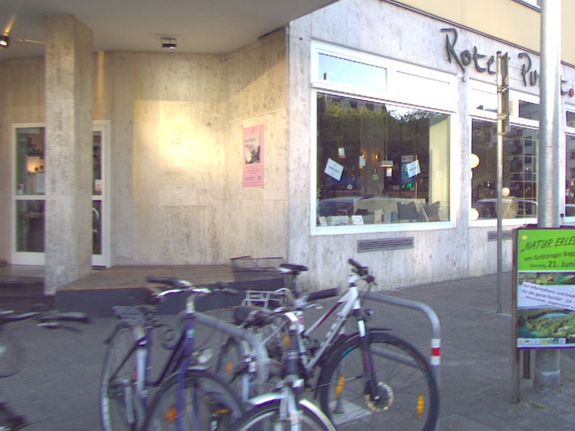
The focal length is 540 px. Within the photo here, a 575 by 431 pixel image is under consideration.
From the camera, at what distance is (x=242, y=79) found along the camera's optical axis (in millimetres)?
8047

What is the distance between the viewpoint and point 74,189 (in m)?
6.95

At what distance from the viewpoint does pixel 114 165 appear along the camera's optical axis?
8504 millimetres

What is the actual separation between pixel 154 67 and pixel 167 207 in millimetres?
2083

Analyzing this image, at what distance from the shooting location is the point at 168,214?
336 inches

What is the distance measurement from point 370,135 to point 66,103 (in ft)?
32.9

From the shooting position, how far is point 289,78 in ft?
23.3

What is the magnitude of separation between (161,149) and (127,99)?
34.6 inches

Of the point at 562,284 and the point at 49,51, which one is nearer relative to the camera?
the point at 49,51

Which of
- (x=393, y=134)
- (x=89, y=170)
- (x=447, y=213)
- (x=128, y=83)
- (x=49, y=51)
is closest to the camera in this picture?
(x=49, y=51)

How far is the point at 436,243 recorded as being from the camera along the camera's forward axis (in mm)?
8942

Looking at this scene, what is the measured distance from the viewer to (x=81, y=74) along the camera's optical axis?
7.08 metres

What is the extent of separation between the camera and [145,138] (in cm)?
849

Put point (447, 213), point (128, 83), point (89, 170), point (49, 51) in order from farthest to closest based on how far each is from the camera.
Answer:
point (447, 213), point (128, 83), point (89, 170), point (49, 51)

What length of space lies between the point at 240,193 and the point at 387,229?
2.30 meters

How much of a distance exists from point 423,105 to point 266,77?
2.79 m

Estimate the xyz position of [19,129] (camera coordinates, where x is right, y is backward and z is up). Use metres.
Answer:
(-4.39, -9.29, 1.37)

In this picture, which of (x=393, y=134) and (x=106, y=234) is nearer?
(x=106, y=234)

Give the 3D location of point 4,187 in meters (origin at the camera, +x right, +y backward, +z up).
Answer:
(-4.61, -9.30, 0.45)

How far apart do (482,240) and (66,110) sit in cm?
703

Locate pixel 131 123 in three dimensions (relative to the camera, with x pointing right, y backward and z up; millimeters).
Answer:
(-2377, -8482, 1365)

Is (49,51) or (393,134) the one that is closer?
(49,51)

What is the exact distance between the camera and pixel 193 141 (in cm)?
852
